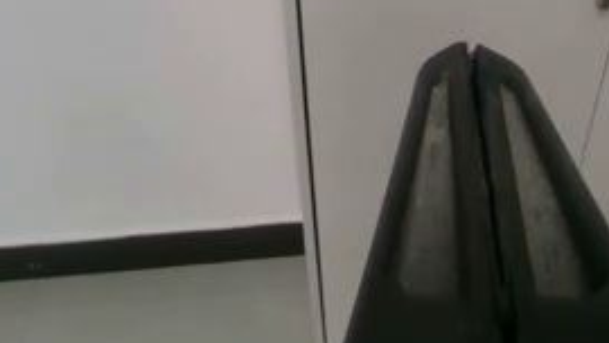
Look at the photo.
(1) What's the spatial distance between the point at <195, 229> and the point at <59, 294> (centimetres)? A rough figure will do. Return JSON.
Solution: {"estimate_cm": 21}
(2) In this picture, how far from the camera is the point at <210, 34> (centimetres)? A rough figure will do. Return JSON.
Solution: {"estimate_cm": 85}
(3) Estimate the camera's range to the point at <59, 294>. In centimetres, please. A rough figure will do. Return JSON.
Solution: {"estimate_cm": 111}
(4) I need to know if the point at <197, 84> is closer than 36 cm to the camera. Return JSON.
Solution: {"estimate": false}
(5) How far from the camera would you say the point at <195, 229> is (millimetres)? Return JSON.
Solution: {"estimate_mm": 1081}
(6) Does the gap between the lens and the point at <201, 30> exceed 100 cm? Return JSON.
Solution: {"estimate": false}
